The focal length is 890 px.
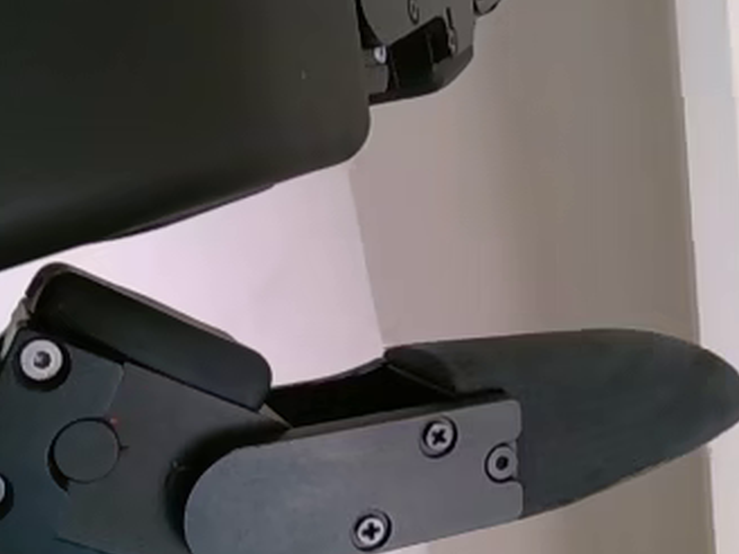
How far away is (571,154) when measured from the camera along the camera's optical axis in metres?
0.56

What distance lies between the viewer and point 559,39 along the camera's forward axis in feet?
1.77

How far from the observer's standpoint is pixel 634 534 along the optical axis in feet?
2.03

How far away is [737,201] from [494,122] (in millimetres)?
147

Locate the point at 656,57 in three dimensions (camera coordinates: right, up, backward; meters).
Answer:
(0.161, 0.123, -0.524)

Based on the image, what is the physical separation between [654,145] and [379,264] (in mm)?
190

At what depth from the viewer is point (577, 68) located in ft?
1.77

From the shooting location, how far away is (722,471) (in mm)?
568

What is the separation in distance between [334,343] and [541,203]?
0.16 m

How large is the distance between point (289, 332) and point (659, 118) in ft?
0.81

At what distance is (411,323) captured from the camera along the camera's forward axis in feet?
2.04

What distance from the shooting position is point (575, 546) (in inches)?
25.07

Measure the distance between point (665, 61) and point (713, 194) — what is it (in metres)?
0.08

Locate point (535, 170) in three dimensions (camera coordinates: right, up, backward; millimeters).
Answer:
(101, 65, -565)

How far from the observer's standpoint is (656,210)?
54.9 cm

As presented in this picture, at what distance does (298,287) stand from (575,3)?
227mm

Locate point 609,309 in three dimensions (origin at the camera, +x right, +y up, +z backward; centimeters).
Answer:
(15.1, -2.2, -57.7)

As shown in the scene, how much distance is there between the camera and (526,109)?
557 mm
